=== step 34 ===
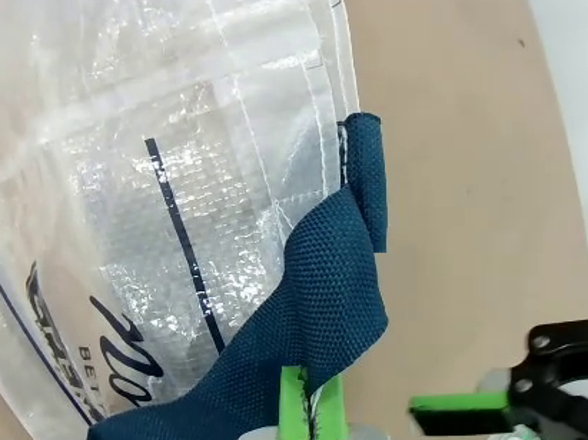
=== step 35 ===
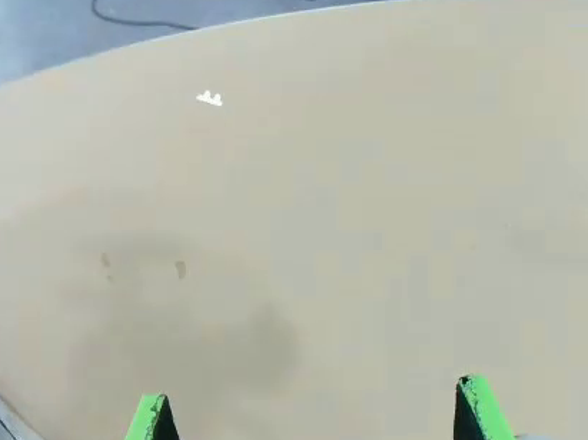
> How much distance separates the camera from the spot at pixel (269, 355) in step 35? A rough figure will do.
38 centimeters
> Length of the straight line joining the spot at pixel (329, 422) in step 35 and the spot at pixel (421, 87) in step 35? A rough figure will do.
29 centimeters
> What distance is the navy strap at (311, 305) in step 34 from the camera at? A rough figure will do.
13 centimeters
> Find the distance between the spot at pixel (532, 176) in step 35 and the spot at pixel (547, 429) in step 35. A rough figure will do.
23 centimeters
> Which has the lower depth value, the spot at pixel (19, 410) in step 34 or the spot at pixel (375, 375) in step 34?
The spot at pixel (19, 410) in step 34
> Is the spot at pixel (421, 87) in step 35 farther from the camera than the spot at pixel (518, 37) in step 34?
No
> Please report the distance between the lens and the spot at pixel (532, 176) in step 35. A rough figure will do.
42 centimeters
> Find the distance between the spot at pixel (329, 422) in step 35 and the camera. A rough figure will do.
38 centimeters
